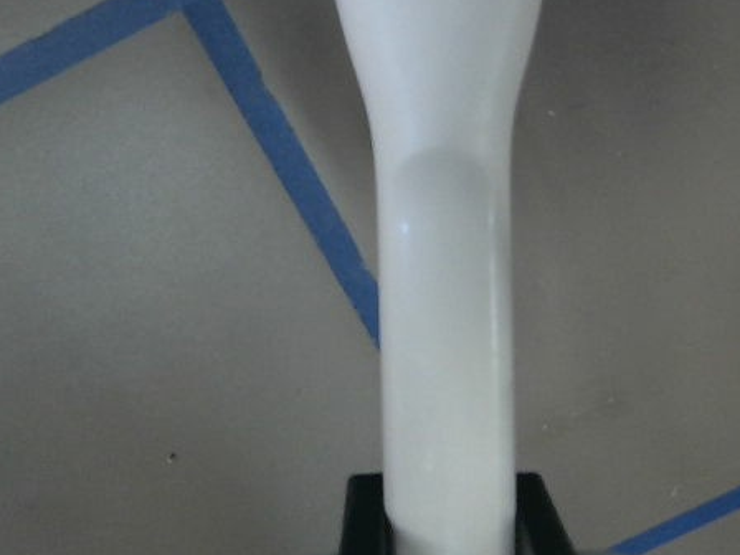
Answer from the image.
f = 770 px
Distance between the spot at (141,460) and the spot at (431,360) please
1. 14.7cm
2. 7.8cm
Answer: 1
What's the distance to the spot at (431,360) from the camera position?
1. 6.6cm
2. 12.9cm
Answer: 2
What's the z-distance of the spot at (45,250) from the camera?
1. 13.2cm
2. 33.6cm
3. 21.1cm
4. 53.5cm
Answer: 3
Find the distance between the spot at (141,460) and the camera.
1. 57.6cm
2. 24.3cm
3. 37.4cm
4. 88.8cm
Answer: 2
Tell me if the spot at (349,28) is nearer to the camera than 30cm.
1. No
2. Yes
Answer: 2
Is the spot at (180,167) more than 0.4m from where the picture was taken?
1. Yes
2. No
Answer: 2
